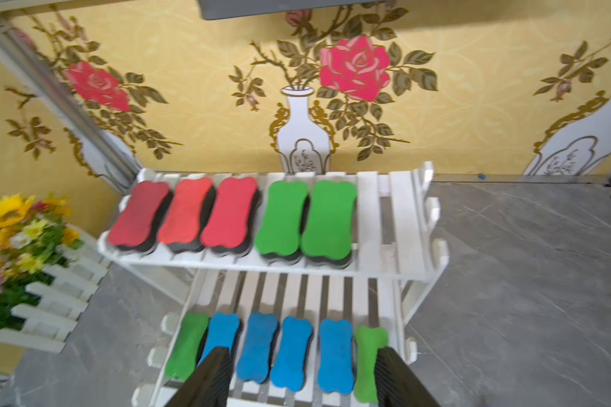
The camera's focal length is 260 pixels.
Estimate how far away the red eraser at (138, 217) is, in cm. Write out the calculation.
Actual span ≈ 7.0 cm
Opposite edges: (127, 249), (152, 182)
Apparent span = √((152 - 127)² + (249 - 182)²) = 72 px
Distance from the camera = focal length × actual span / apparent span = 260 × 7.0 / 72 = 25.3 cm
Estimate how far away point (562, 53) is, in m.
0.394
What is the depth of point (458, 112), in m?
0.492
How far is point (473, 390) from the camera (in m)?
0.373
